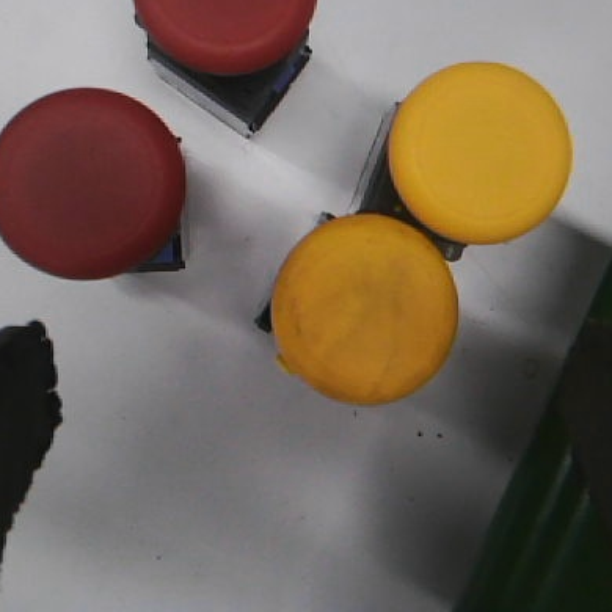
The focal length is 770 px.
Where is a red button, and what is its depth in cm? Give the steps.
Pixel: (85, 171)
Endpoints: (85, 88), (85, 278)
Span in the image = 278 − 88 = 190 px
Actual span ≈ 3.8 cm
Distance from the camera = focal length × actual span ÷ span in the image = 770 × 3.8 ÷ 190 = 15.4 cm
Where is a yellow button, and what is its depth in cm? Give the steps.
Pixel: (364, 297)
Endpoints: (364, 214), (364, 404)
Span in the image = 404 − 214 = 190 px
Actual span ≈ 3.8 cm
Distance from the camera = focal length × actual span ÷ span in the image = 770 × 3.8 ÷ 190 = 15.4 cm
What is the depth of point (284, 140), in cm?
23.1
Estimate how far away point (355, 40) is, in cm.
23.6
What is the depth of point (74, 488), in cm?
21.6
